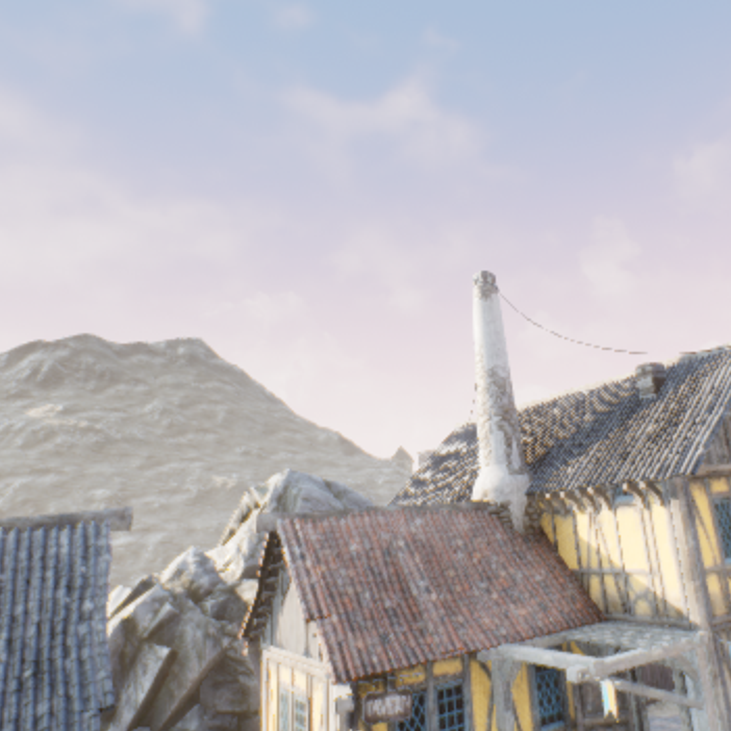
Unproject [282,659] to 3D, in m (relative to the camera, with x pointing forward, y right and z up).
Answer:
(15.30, -1.56, -6.08)

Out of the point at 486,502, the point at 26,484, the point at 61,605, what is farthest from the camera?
the point at 26,484

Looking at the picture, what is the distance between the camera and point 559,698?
14.8 meters

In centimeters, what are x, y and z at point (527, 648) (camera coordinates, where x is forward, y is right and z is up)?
(1326, 326, -543)

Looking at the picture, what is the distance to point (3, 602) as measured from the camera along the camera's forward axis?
38.0 ft

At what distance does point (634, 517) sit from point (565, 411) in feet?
17.9

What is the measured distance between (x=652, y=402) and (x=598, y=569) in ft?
13.6

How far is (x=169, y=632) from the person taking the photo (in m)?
21.1

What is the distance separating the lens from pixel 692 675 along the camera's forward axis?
41.4 ft

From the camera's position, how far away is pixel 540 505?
1747 cm

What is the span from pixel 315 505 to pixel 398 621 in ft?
30.5

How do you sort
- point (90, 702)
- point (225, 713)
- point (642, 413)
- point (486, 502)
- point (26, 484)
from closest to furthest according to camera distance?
point (90, 702) < point (642, 413) < point (486, 502) < point (225, 713) < point (26, 484)

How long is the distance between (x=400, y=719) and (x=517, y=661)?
2.61 metres

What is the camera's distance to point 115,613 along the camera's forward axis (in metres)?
22.0

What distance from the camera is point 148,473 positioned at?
8525cm

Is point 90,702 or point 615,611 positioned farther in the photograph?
point 615,611

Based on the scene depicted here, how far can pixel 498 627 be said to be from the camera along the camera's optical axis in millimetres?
14375

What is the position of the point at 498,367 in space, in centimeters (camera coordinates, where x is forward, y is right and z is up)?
(1825, 381, -3)

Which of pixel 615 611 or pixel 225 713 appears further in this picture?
pixel 225 713

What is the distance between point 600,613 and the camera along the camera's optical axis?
15.3m

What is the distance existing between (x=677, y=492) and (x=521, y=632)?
4.39m

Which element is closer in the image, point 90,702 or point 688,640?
point 90,702

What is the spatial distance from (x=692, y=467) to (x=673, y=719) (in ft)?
28.9
